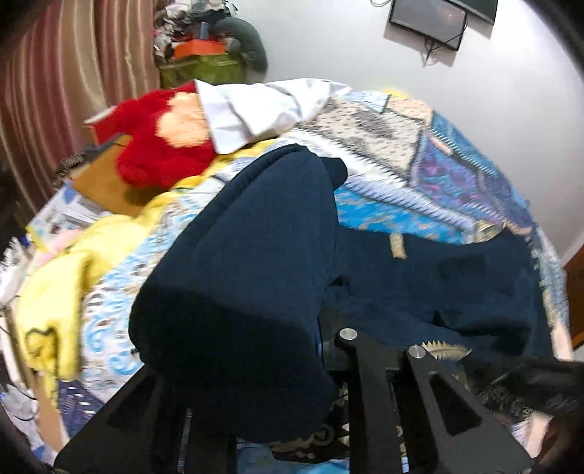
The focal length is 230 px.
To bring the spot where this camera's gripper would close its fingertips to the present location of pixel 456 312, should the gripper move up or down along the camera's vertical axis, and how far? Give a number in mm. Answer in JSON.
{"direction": "down", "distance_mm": 41}

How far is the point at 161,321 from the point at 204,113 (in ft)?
1.412

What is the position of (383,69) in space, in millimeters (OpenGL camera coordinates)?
(524, 959, -967)

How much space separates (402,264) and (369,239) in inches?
1.93

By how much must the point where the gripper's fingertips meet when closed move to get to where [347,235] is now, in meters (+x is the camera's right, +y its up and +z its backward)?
(0.061, 0.033, -0.118)

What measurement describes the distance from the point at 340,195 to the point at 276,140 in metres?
0.158

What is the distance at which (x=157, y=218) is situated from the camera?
19.8 cm

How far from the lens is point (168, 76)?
101.4 centimetres

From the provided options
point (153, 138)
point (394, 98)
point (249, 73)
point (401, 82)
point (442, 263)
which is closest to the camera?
point (442, 263)

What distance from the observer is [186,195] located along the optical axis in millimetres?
227

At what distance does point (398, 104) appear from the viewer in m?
0.505

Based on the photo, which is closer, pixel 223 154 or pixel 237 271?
pixel 237 271

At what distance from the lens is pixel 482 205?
32.0cm

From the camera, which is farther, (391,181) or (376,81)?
(376,81)

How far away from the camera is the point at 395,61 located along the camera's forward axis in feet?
2.935

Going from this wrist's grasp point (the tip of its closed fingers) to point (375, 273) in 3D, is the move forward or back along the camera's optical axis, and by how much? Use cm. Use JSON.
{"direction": "forward", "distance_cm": 9.6}

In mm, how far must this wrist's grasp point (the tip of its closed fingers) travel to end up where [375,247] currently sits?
149

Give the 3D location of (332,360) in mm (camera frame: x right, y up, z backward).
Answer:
(13, -41, -64)

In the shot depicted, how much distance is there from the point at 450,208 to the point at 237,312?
1.235 feet

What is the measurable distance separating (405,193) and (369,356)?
316 mm

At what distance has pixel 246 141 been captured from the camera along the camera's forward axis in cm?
38.8

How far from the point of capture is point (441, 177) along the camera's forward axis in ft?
1.358

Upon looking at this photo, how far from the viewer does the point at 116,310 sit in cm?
13.7

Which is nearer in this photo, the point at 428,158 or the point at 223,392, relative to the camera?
the point at 223,392

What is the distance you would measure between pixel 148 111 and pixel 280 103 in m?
0.308

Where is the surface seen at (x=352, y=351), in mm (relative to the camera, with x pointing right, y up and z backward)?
(20, -39, -66)

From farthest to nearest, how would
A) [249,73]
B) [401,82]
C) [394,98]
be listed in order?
[249,73] > [401,82] > [394,98]
